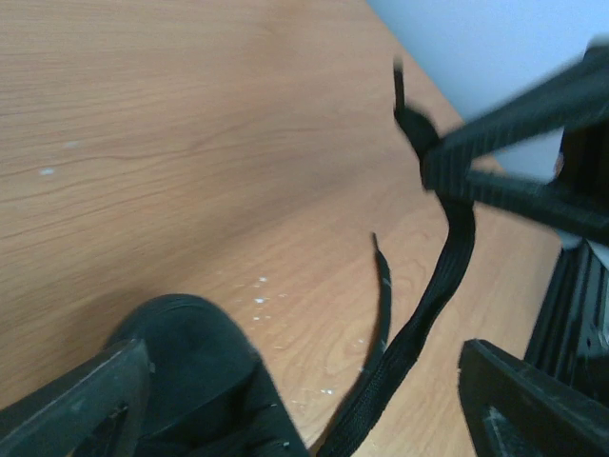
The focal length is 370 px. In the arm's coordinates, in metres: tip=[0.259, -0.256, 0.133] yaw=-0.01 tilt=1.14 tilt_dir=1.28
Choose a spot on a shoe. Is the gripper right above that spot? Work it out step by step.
Shoe: at (214, 402)
Going straight down, the gripper lands at: (201, 413)
Error right in the picture ≈ 0.004 m
Error up in the picture ≈ 0.005 m
Picture right, in the arm's axes = (cos(yaw), sin(yaw)) = (cos(-0.01), sin(-0.01)) = (1.000, -0.010)
Picture up, in the arm's axes = (-sin(yaw), cos(yaw)) = (0.010, 1.000)
Move = error right × picture right + error up × picture up = 0.004 × (1.000, -0.010) + 0.005 × (0.010, 1.000) = (0.004, 0.005) m
Target = tip + move = (0.259, -0.256) + (0.004, 0.005) = (0.263, -0.251) m
Distance to move = √(0.004² + 0.005²) = 0.006 m
Lined up (within 0.02 m)? 0.006 < 0.02, so yes
